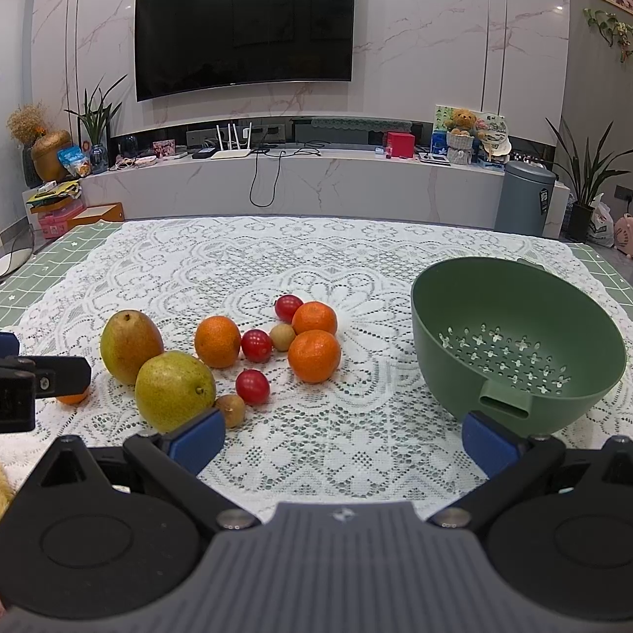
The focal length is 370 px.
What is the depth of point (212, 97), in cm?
166.6
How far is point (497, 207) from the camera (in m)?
1.722
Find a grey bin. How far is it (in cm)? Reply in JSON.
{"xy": [528, 184], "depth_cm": 141.4}
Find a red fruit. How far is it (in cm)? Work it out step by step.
Position in the image: (253, 388)
Edge pixels: (252, 369), (252, 404)
Size in pixels = 404 - 369 = 35 px
True size ~ 2.9 cm
Distance = focal length * true size / size in pixels = 370 * 2.9 / 35 = 30.7 cm
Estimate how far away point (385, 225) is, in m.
0.640
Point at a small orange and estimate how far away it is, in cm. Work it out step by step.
Position in the image: (313, 355)
Edge pixels: (297, 376), (330, 334)
Size in pixels = sqrt((330 - 297)**2 + (376 - 334)**2) = 53 px
True size ~ 4.6 cm
Distance = focal length * true size / size in pixels = 370 * 4.6 / 53 = 32.1 cm
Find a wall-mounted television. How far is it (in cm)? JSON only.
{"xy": [193, 42], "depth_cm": 140.0}
